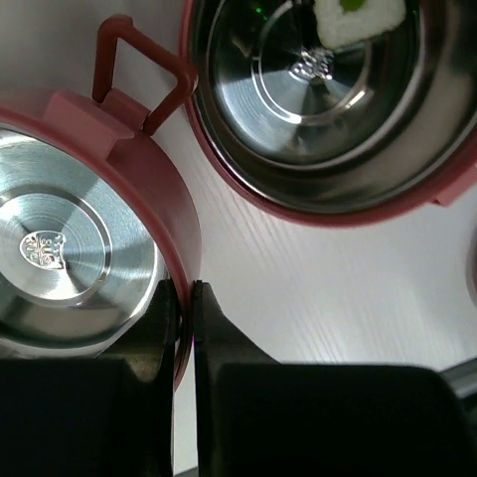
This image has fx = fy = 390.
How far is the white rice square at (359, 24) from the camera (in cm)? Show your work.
Actual span ≈ 3.8 cm
Edges: (317, 24), (398, 24)
Apparent span = 398 − 317 = 81 px
Distance = focal length × actual span ÷ apparent span = 390 × 3.8 ÷ 81 = 18.3 cm
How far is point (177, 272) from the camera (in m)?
0.12
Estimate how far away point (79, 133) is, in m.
0.09
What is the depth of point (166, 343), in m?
0.09
